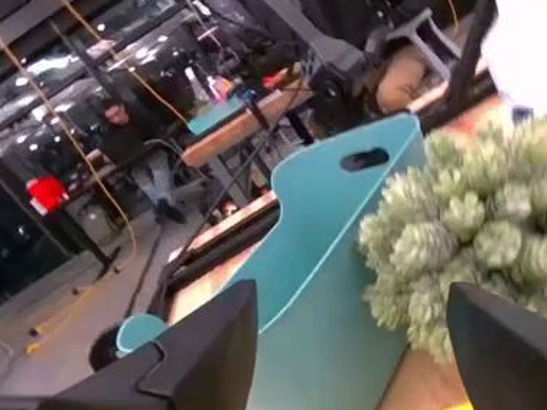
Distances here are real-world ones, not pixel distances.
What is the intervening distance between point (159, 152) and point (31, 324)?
6.021ft

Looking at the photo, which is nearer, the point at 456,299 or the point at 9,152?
the point at 456,299

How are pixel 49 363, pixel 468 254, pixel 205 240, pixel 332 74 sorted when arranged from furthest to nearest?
1. pixel 49 363
2. pixel 205 240
3. pixel 332 74
4. pixel 468 254

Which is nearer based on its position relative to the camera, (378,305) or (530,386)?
(530,386)

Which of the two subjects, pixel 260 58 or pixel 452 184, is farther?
pixel 260 58

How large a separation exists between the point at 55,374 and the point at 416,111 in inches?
116.18

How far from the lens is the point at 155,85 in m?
4.19

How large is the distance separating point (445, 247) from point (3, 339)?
476.4cm

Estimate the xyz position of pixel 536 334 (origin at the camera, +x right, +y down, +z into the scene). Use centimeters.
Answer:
(4.3, 2.1, 7.2)

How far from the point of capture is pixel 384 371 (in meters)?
0.31

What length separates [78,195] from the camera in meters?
4.06

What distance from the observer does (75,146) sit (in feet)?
14.44

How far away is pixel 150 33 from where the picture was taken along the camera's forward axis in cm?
413.1

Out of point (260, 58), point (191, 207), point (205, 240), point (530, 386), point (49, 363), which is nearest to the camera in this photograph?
point (530, 386)

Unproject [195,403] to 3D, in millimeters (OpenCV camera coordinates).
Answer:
(-11, 28, 65)

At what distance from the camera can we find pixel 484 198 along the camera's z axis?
22.1cm

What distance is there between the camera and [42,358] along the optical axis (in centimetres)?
333.6

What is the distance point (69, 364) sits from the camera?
2937 millimetres

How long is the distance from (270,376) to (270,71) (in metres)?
1.73

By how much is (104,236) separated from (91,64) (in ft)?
5.07

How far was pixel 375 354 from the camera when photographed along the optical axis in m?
0.30

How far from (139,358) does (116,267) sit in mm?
4305

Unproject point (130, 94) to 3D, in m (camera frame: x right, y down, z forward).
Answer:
(-1.218, -0.947, 4.192)
